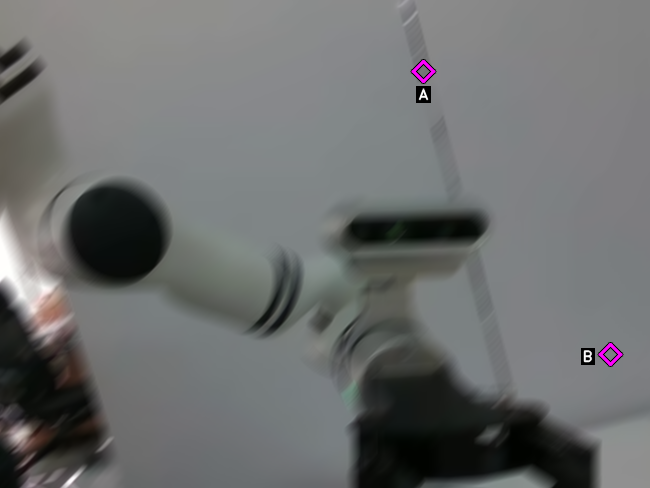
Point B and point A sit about 34.0cm from each other.
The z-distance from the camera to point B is 88.6cm.
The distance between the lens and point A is 85.9cm.
